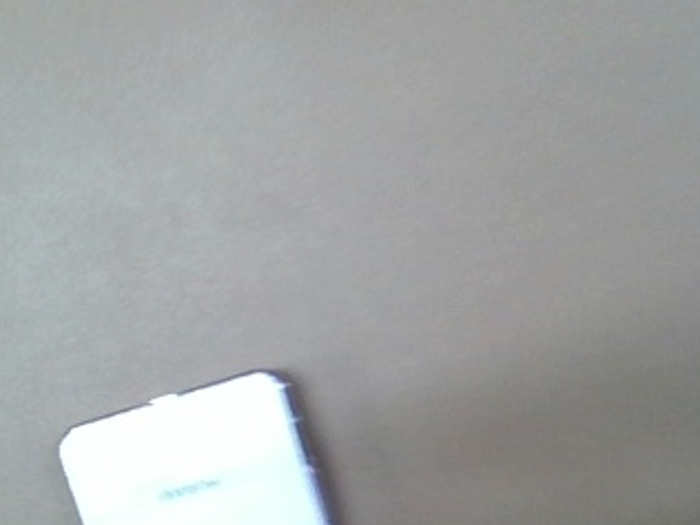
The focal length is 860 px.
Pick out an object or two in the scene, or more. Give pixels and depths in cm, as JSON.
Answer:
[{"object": "phone", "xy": [211, 523], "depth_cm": 27.3}]

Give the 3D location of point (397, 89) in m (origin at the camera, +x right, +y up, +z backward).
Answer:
(0.015, 0.055, -0.286)

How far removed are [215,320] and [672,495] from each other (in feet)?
0.53

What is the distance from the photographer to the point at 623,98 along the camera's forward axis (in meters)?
0.28

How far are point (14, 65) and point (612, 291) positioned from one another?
0.21m

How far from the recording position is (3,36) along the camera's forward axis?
291mm

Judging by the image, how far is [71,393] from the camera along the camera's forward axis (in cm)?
28.2

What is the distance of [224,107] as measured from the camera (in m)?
0.29

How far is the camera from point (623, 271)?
280 millimetres

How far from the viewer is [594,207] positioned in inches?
11.10

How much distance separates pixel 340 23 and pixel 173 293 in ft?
0.34

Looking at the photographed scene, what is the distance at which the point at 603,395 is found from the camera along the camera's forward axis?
277 millimetres

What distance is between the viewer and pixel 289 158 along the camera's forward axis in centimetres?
28.6

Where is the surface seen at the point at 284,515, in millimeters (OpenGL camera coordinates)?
(-21, -83, -273)

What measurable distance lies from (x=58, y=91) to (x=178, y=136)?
0.04 m
